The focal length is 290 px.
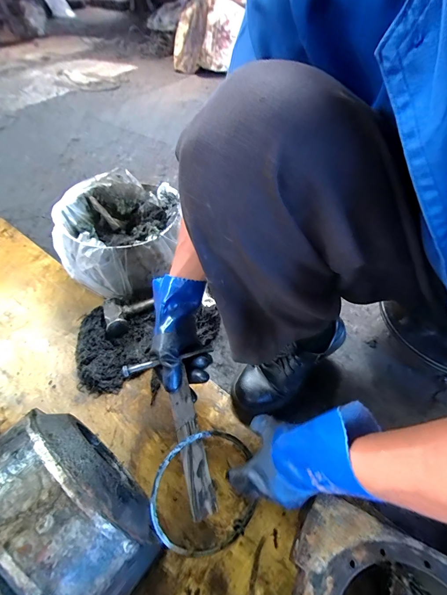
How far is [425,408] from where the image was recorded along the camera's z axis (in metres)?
0.556

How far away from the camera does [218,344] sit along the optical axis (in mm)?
672

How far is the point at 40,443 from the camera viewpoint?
0.304 metres

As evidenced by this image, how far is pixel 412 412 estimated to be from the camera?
553mm

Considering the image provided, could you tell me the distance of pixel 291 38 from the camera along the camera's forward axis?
240 millimetres

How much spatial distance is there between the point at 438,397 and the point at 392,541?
329mm

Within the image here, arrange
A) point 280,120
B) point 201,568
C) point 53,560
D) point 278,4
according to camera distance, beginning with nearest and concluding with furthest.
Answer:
point 280,120 → point 278,4 → point 53,560 → point 201,568

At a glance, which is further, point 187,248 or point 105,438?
point 105,438

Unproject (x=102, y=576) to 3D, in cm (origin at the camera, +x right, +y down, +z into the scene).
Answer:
(-11.7, 27.0, 27.5)

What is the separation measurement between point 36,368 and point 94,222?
0.411 metres

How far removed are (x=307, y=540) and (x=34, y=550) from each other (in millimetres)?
302

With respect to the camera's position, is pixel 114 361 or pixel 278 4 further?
pixel 114 361

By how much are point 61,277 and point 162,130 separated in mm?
1227

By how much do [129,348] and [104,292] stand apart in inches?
7.29

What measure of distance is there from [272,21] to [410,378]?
64.9 cm

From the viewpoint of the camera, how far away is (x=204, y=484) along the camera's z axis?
417 millimetres

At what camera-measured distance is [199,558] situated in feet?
1.392

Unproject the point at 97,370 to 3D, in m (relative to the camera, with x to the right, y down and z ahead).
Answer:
(-0.265, 0.154, 0.598)

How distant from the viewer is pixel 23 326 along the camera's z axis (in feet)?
2.393

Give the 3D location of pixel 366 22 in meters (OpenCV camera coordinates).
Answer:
(0.103, -0.199, 0.206)

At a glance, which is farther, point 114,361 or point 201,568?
point 114,361

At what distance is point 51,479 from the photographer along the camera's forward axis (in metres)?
0.283

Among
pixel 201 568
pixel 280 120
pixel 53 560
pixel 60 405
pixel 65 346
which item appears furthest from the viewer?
pixel 65 346
